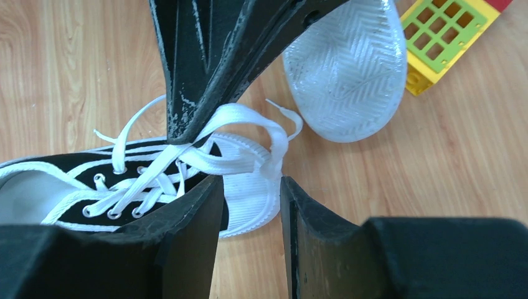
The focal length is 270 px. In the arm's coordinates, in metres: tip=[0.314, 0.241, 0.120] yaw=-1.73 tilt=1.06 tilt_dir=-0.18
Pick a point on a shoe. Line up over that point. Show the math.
Shoe: at (345, 58)
Going straight down, the gripper lands at: (252, 185)
Offset right in the image ~ 0.075 m
Offset up in the image ~ 0.098 m
Image right, in the arm's axes = (cos(yaw), sin(yaw)) = (cos(-1.73), sin(-1.73)) = (-0.159, -0.987)
Image up, in the arm's axes = (-sin(yaw), cos(yaw)) = (0.987, -0.159)
Move = offset right * image right + offset up * image up = 0.075 * (-0.159, -0.987) + 0.098 * (0.987, -0.159) = (0.085, -0.090) m
Goal = tip + move = (0.314, 0.241) + (0.085, -0.090) = (0.399, 0.151) m
Length of the move = sqrt(0.085**2 + (-0.090)**2) = 0.124 m
Lined up before the move (within 0.02 m)? 0.124 >= 0.02, so no
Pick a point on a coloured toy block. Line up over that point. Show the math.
Coloured toy block: at (444, 24)
Going straight down, the gripper lands at: (252, 185)
Offset right in the image ~ 0.176 m
Offset up in the image ~ 0.145 m
Image right, in the arm's axes = (cos(yaw), sin(yaw)) = (cos(-1.73), sin(-1.73)) = (-0.159, -0.987)
Image up, in the arm's axes = (-sin(yaw), cos(yaw)) = (0.987, -0.159)
Move = offset right * image right + offset up * image up = 0.176 * (-0.159, -0.987) + 0.145 * (0.987, -0.159) = (0.115, -0.197) m
Goal = tip + move = (0.314, 0.241) + (0.115, -0.197) = (0.429, 0.044) m
Length of the move = sqrt(0.115**2 + (-0.197)**2) = 0.228 m
Lined up before the move (within 0.02 m)? 0.228 >= 0.02, so no
